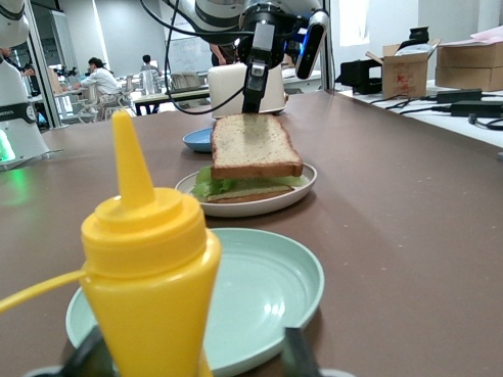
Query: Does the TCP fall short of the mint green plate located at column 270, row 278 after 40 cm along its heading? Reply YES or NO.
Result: NO.
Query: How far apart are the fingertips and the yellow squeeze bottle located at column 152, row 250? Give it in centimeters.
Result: 7.2 cm.
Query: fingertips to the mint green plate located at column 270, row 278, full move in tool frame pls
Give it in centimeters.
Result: Right 5.0 cm, then down 2.9 cm, then forward 17.3 cm.
